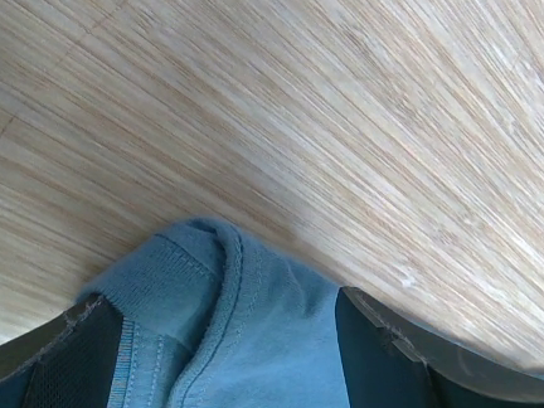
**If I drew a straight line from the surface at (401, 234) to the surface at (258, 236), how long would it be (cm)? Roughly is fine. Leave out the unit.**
6

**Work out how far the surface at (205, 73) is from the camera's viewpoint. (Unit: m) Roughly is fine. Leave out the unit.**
0.14

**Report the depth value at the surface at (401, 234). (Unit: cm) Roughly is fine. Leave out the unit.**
18

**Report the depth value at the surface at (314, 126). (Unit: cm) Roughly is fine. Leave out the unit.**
15

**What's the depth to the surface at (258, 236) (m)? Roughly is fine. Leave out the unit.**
0.16

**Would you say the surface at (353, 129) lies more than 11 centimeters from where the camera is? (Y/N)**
Y

